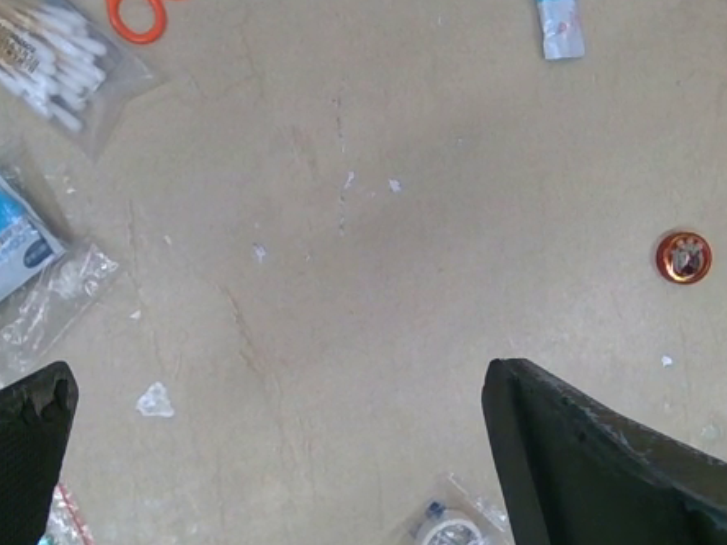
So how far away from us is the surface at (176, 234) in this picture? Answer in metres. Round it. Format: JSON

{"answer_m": 0.32}

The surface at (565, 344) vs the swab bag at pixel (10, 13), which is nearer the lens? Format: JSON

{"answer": "swab bag at pixel (10, 13)"}

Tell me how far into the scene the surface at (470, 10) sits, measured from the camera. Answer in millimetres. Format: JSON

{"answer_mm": 335}

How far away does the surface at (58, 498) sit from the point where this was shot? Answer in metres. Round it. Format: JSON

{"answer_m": 0.32}

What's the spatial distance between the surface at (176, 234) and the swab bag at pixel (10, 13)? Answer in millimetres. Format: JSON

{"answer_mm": 120}

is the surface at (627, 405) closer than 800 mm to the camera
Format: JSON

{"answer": true}

